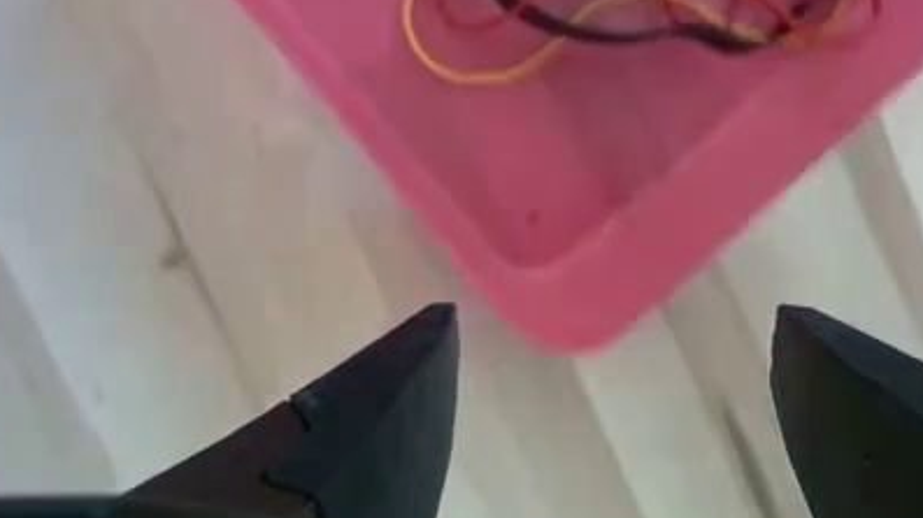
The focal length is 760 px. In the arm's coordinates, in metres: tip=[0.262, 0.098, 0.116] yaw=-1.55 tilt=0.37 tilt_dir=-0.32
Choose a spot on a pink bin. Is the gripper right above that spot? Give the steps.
Pink bin: pixel (587, 175)
Where the gripper would land: (540, 271)
Offset right in the image ≈ 0.015 m
Offset up in the image ≈ 0.030 m
Image right, in the arm's axes = (cos(yaw), sin(yaw)) = (cos(-1.55), sin(-1.55)) = (0.021, -1.000)
Image up, in the arm's axes = (-sin(yaw), cos(yaw)) = (1.000, 0.021)
Move = offset right × image right + offset up × image up = 0.015 × (0.021, -1.000) + 0.030 × (1.000, 0.021) = (0.030, -0.014) m
Goal = tip + move = (0.262, 0.098) + (0.030, -0.014) = (0.292, 0.084) m
Distance to move = √(0.030² + (-0.014)²) = 0.033 m
Lined up (within 0.02 m)? 0.033 ≥ 0.02, so no
